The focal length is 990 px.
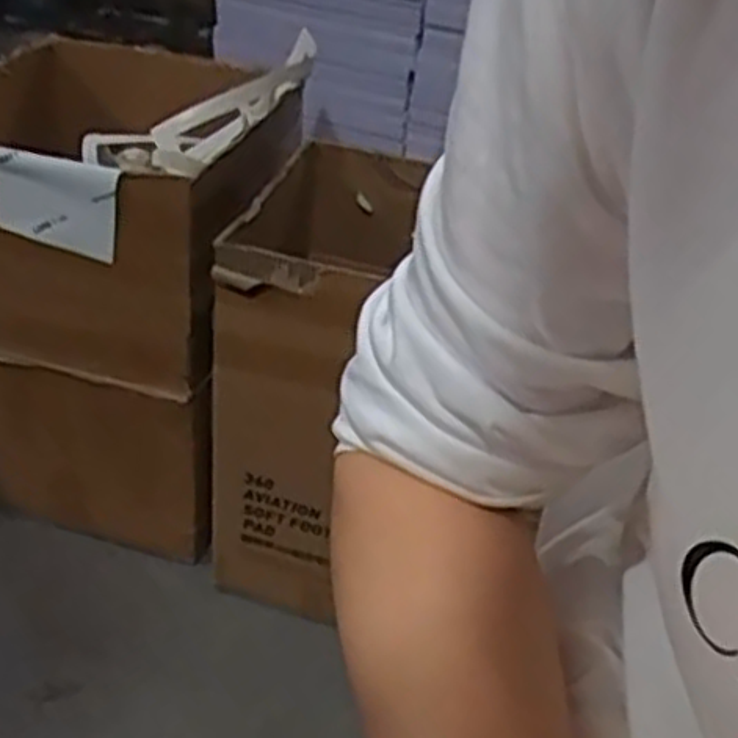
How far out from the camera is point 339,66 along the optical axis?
5.086 ft

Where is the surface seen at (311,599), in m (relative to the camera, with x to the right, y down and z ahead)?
(-0.078, 0.313, 1.319)

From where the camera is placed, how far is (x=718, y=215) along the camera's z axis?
8.81 inches

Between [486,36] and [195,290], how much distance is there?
936mm

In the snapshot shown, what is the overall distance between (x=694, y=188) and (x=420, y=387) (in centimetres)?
12.3

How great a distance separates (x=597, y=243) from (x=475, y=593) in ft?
0.385

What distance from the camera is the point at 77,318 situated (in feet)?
3.964

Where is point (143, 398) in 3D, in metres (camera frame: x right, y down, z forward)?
(-0.296, 0.039, 1.275)

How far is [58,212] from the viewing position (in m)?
1.157

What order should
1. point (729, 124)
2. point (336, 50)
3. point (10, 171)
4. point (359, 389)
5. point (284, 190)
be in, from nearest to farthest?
1. point (729, 124)
2. point (359, 389)
3. point (10, 171)
4. point (284, 190)
5. point (336, 50)

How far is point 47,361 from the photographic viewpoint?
125.6 cm

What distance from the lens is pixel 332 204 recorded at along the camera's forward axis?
4.374ft

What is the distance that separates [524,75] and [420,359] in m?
0.097

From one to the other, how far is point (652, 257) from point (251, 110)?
3.588 ft

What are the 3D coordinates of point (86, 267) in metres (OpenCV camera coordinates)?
(-0.339, -0.122, 1.181)

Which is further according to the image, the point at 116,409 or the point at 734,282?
the point at 116,409

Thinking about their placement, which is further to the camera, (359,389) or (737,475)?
(359,389)

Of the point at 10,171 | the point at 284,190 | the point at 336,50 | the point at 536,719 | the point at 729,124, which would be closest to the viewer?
the point at 729,124

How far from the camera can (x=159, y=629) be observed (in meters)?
1.301

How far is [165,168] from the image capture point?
110.5cm

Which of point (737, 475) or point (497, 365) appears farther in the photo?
point (497, 365)

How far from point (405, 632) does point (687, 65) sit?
0.592 ft

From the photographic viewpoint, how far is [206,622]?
131.8 cm
